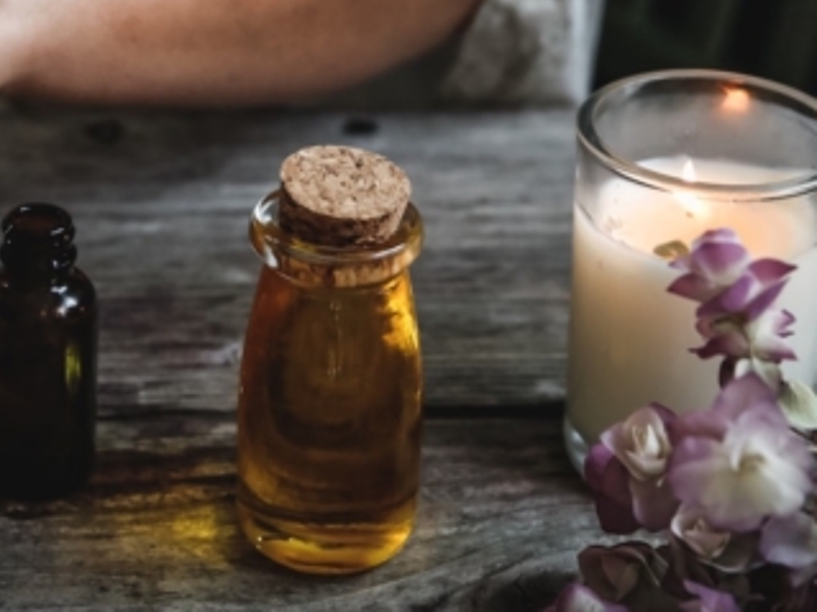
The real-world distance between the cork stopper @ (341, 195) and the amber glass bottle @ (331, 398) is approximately 5.4 cm.
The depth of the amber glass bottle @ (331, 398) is 64.0 cm.
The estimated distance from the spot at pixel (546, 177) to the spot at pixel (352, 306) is 20.6 cm.
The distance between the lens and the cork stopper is 62.8 cm.
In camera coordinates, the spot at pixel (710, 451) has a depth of 56.0 cm.
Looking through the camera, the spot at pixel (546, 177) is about 82.7 cm away.
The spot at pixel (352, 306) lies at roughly 63.8 cm from the camera.
